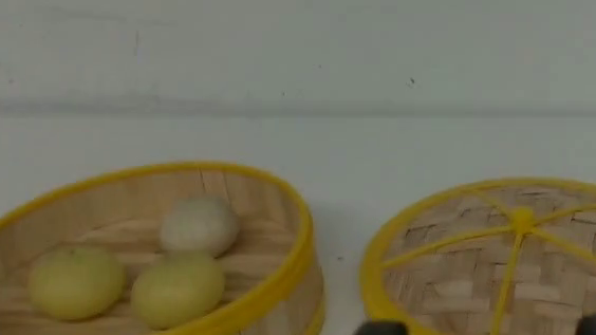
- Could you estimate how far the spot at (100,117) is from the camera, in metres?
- 0.977 m
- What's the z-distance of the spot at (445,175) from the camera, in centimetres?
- 77.0 cm
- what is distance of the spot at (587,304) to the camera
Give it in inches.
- 21.7 in
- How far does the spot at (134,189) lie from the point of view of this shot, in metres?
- 0.718 m
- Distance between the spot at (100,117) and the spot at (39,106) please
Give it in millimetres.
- 61 mm
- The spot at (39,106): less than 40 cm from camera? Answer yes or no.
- no
